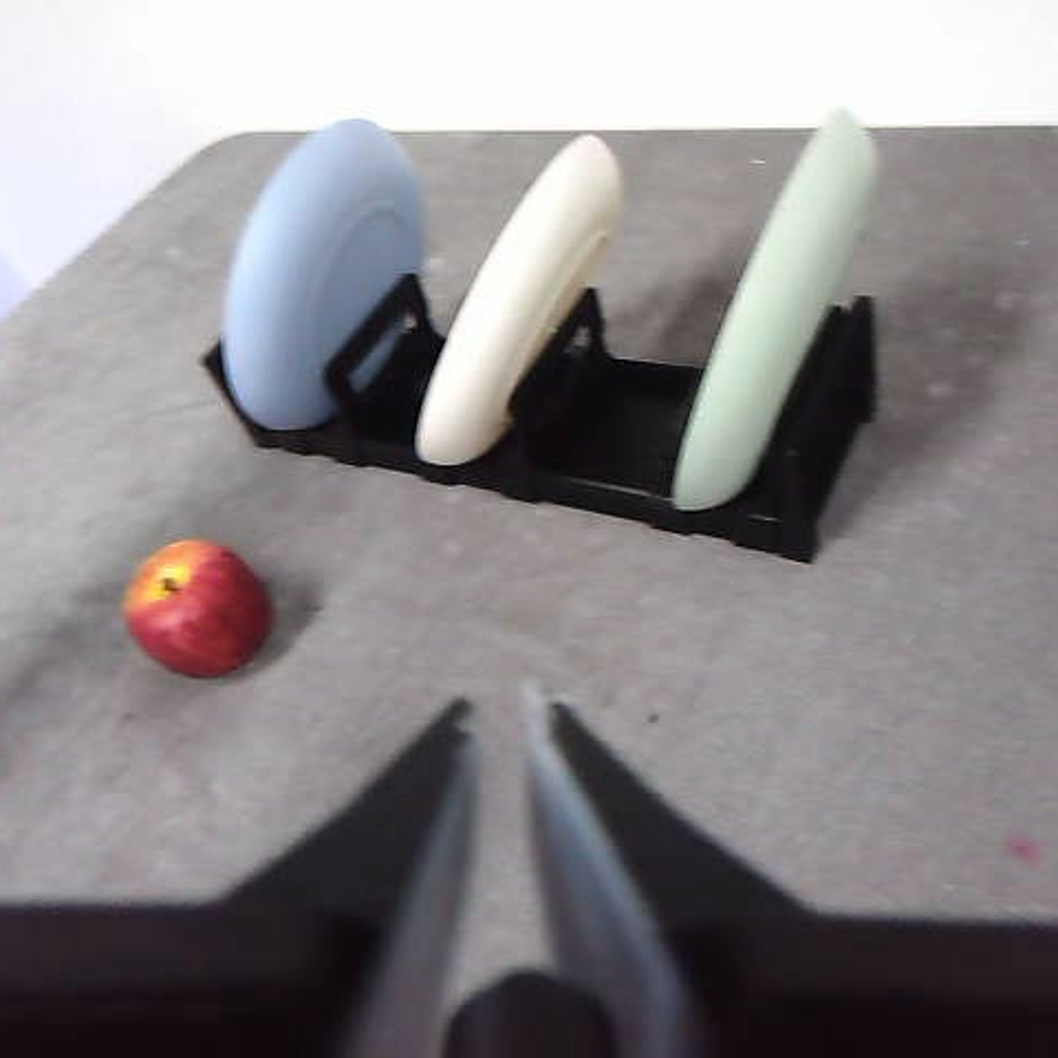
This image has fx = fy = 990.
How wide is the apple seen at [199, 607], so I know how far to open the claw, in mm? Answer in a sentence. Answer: To grasp the apple seen at [199, 607], the gripper must open about 77 mm.
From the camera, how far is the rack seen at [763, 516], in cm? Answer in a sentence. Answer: Relative to the camera, the rack seen at [763, 516] sits at a depth of 49.5 cm.
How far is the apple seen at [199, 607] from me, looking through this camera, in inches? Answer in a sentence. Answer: From the viewpoint of this photo, the apple seen at [199, 607] is 20.5 in away.
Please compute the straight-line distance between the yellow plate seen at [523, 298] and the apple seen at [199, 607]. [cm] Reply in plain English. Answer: Straight-line distance, the yellow plate seen at [523, 298] to the apple seen at [199, 607]: 23.1 cm.
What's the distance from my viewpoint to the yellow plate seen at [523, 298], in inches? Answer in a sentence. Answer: From where the picture was taken, the yellow plate seen at [523, 298] is about 18.7 in away.
